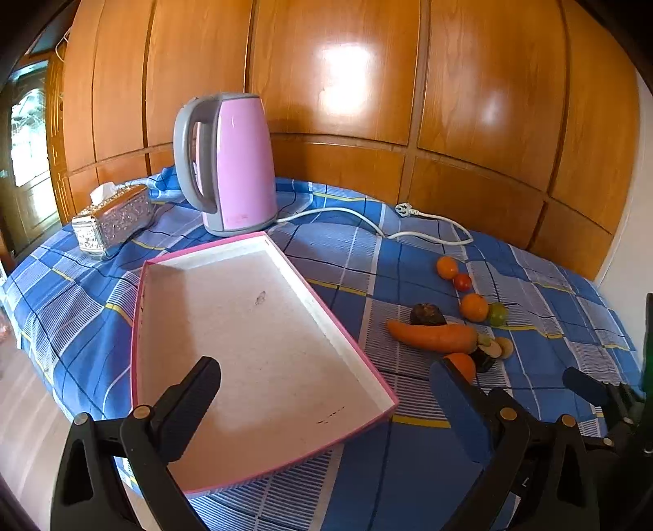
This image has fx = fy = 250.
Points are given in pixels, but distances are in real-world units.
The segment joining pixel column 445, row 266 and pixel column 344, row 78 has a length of 43.0 centimeters.
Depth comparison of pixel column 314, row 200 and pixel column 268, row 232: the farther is pixel column 314, row 200.
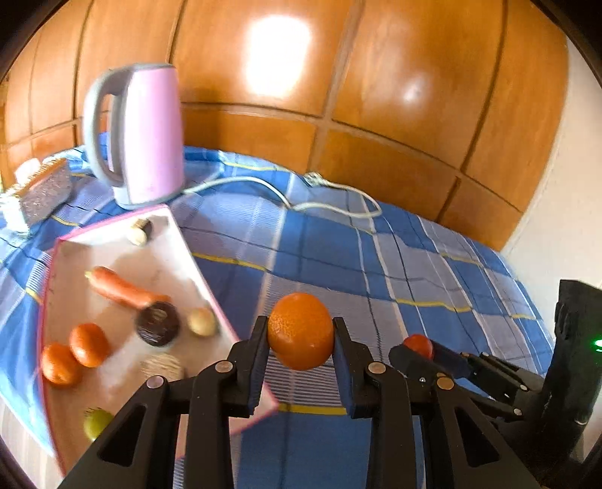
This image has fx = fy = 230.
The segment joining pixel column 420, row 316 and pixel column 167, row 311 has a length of 30.2 centimeters.
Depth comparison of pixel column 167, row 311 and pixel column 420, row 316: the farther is pixel column 420, row 316.
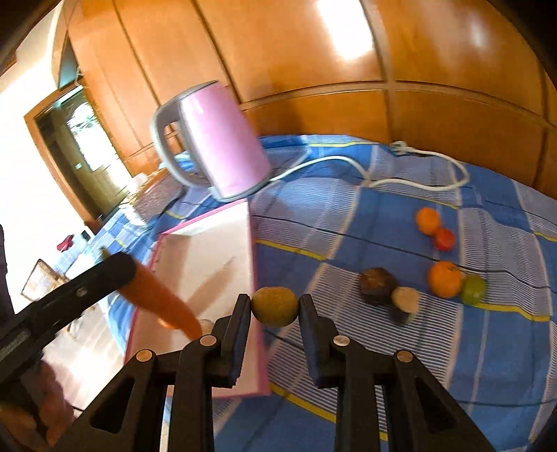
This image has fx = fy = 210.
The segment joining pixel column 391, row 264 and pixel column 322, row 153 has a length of 32.2 centimeters.
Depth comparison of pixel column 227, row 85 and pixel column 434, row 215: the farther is pixel column 227, row 85.
